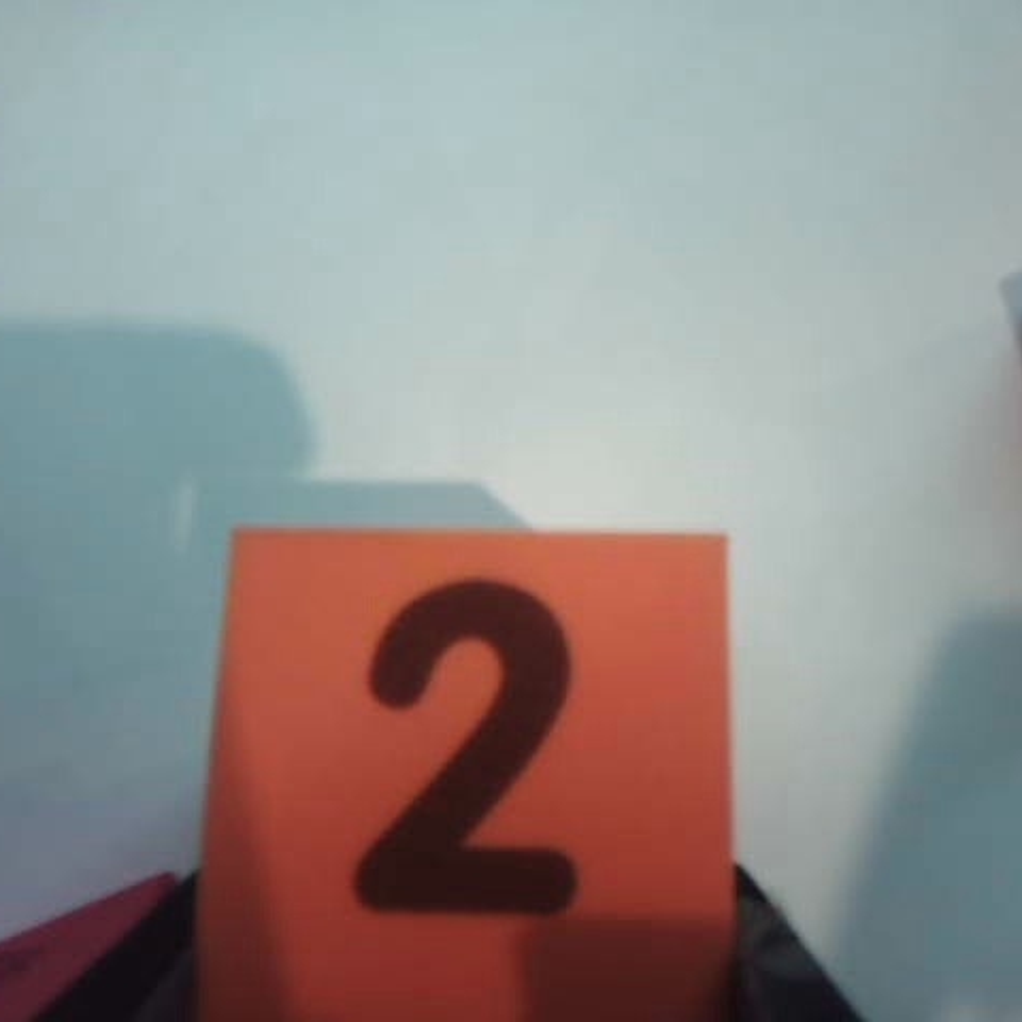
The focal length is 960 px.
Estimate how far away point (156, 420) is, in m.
0.172
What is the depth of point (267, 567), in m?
0.096
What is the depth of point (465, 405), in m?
0.182
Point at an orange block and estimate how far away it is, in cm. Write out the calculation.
Pixel: (467, 825)
Edges: (211, 775), (727, 775)
Apparent size = 727 - 211 = 516 px
Real size ≈ 4.9 cm
Depth = focal length × real size / apparent size = 960 × 4.9 / 516 = 9.1 cm
